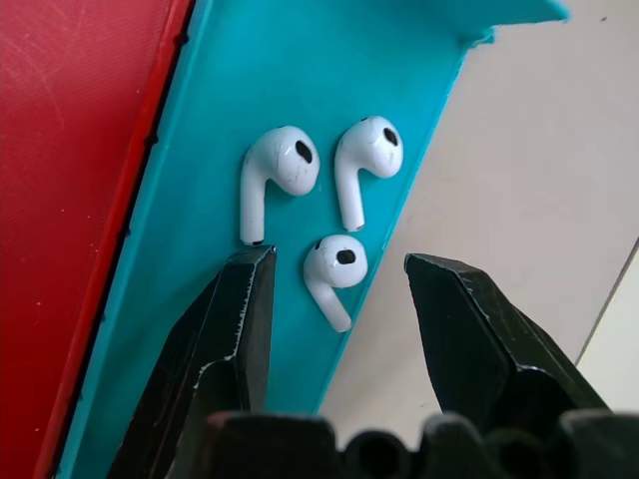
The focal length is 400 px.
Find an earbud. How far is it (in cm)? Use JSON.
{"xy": [335, 263], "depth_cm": 10.2}
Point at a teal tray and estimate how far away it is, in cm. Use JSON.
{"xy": [316, 65], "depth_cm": 9.5}
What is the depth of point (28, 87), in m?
0.07
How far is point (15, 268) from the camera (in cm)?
7.8
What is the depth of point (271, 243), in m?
0.10
